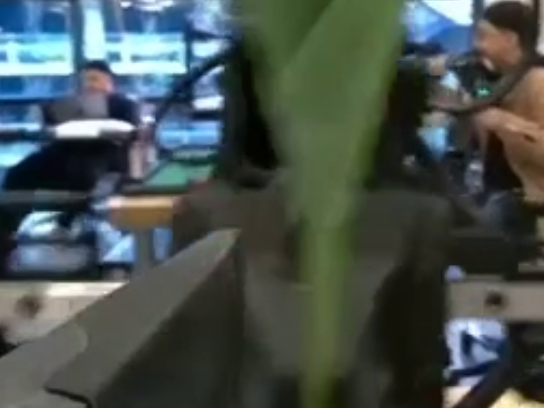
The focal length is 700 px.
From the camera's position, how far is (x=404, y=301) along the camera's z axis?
14.3 cm

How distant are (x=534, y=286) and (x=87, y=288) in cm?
11.7

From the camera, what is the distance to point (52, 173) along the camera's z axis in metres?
3.91

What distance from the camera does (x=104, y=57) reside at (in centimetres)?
429.6

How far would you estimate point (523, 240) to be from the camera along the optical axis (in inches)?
7.23

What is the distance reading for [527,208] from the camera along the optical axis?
0.19 m

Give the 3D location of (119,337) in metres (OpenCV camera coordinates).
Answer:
(-0.015, 0.013, 0.074)

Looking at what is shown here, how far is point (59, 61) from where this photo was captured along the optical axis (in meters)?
4.34

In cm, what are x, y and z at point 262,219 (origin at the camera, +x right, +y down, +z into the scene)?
(-0.2, 0.3, 17.0)

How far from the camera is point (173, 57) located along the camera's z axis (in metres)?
4.30

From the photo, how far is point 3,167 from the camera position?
408.0 centimetres

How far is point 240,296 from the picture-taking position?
0.10 meters

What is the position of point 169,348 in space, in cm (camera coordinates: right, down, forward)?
(-1.1, 1.5, 7.8)

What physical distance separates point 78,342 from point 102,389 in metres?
0.01

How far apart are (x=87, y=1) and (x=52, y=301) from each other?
173.11 inches
